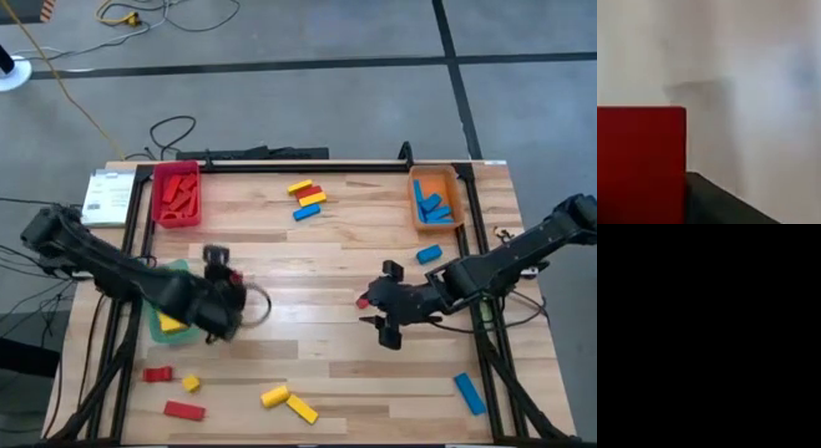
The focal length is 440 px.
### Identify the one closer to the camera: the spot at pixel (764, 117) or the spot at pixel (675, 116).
The spot at pixel (675, 116) is nearer the lens.

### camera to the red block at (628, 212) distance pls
Looks like 9.3 centimeters.

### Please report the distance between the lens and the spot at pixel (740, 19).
The camera is 23.9 centimeters from the spot at pixel (740, 19).

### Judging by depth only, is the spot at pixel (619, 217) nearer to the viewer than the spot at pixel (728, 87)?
yes

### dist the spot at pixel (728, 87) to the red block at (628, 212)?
15.8 centimeters

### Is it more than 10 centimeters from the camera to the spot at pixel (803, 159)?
yes

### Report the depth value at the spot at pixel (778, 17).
Somewhere near 23.2 centimeters.

